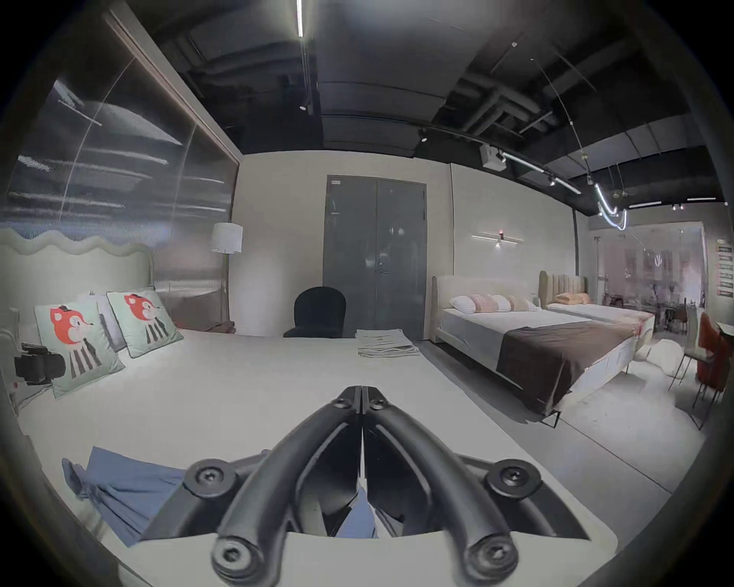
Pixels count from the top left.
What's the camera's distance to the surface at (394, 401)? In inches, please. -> roughly 24.7 in
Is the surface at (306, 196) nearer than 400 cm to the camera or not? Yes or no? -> yes
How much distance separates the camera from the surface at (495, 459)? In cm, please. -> roughly 33.8 cm
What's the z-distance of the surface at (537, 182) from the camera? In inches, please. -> roughly 118.6 in
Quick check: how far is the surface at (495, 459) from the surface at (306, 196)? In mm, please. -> roughly 3095 mm
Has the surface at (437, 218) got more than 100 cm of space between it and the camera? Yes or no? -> yes
